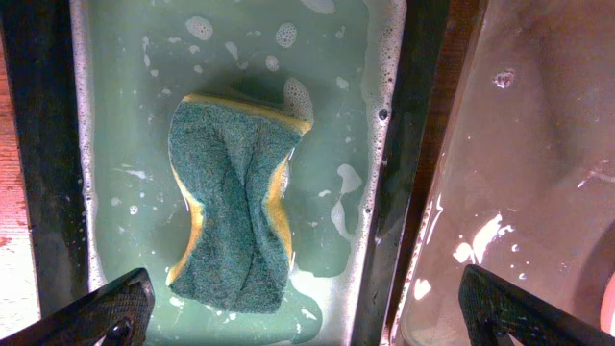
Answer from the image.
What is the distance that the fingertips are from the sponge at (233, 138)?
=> roughly 87 millimetres
